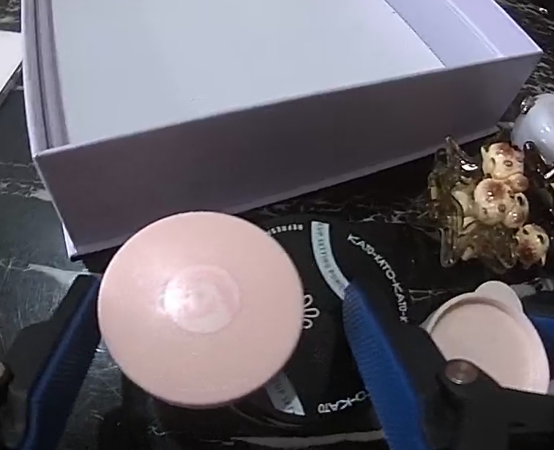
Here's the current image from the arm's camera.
point <537, 252> rearward offset from point <51, 325>: 8 centimeters
point <244, 17> depth: 24 centimeters
depth reading for point <481, 374>: 8 centimeters
depth to point <391, 1>: 27 centimeters
point <397, 409> camera distance: 8 centimeters
point <411, 80> distance from point <397, 409>: 11 centimeters
measured distance point <51, 325> to point <481, 374>: 9 centimeters
range to point <411, 80>: 15 centimeters
